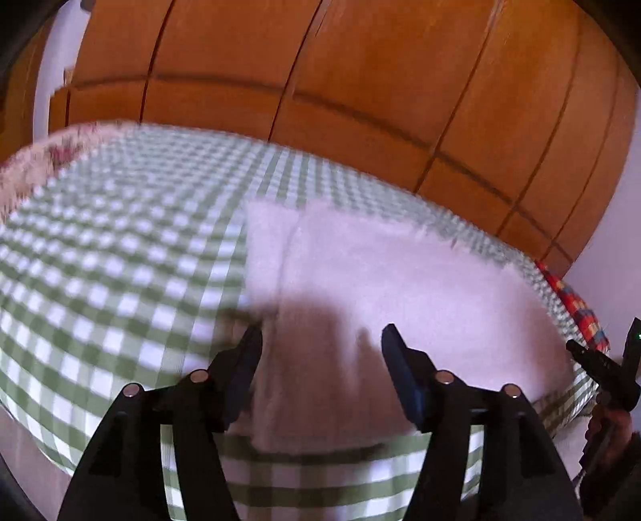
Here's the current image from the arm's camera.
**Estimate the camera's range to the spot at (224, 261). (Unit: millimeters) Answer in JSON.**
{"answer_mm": 201}

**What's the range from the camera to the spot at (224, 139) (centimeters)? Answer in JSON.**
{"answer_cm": 41.4}

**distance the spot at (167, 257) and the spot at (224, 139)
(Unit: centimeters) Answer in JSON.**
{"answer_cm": 34.5}

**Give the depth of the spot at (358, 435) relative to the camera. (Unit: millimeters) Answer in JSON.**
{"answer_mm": 114}

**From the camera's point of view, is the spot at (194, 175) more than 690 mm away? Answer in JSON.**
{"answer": false}

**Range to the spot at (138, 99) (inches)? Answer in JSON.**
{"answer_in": 15.4}

